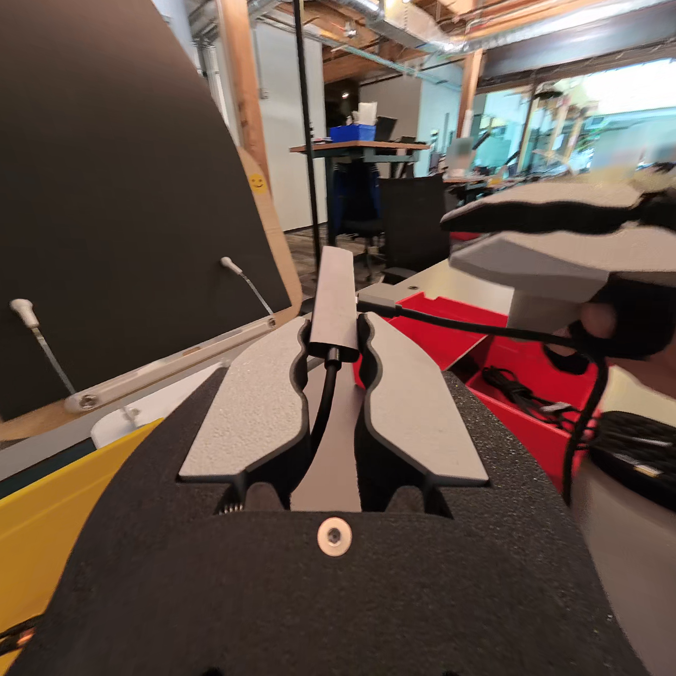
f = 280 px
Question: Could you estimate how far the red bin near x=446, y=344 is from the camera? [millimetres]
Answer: approximately 527 mm

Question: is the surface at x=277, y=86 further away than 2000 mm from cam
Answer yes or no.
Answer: yes

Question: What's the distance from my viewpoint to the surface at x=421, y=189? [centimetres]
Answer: approximately 144.9 cm

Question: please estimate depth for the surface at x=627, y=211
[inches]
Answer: approximately 5.1 in

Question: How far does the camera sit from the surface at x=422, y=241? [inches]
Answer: approximately 58.7 in

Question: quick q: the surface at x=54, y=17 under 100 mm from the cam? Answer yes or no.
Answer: no

